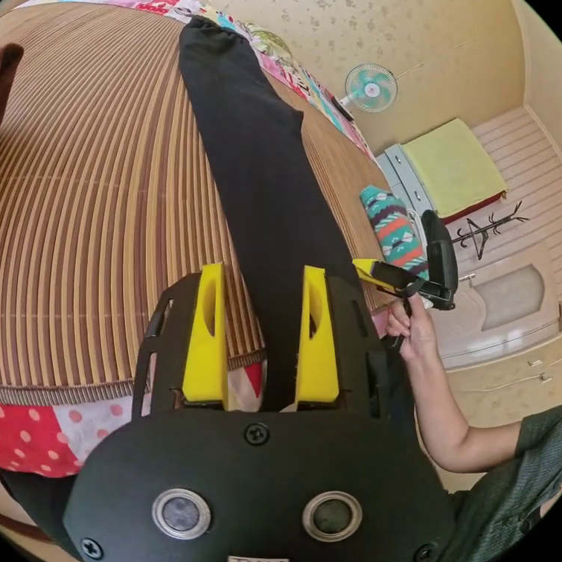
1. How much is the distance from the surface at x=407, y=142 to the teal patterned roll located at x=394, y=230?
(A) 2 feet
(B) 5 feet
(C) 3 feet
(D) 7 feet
(D) 7 feet
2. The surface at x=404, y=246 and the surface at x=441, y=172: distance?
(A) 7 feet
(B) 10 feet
(A) 7 feet
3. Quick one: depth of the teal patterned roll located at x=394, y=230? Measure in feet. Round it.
2 feet
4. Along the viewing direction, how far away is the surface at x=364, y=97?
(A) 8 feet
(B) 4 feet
(B) 4 feet
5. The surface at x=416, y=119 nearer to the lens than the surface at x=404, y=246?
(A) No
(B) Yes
(A) No
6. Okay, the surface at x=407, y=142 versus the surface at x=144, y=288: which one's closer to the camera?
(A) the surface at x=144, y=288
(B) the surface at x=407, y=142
(A) the surface at x=144, y=288
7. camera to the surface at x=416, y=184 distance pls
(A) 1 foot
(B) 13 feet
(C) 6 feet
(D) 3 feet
(C) 6 feet
